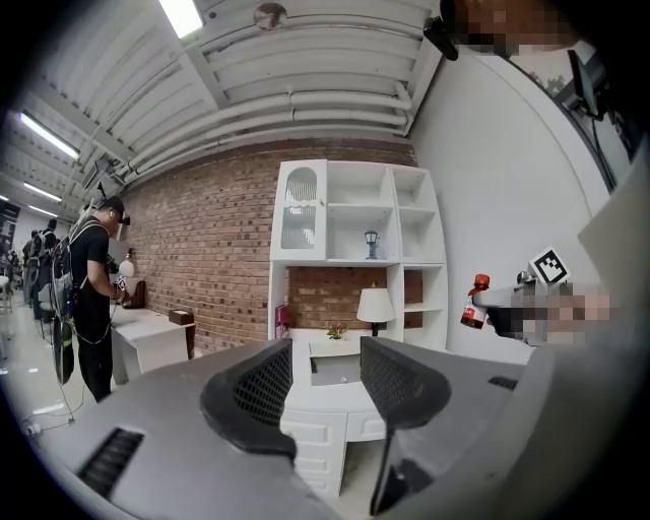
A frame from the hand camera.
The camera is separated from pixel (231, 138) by 117 centimeters.
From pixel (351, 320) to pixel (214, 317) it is 111 centimeters.
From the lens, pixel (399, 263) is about 79 centimeters away.
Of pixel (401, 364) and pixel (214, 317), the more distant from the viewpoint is pixel (214, 317).
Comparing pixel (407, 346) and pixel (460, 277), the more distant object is pixel (460, 277).
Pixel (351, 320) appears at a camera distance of 104 centimeters.
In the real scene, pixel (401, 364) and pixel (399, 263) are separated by 82 centimeters, point to point.
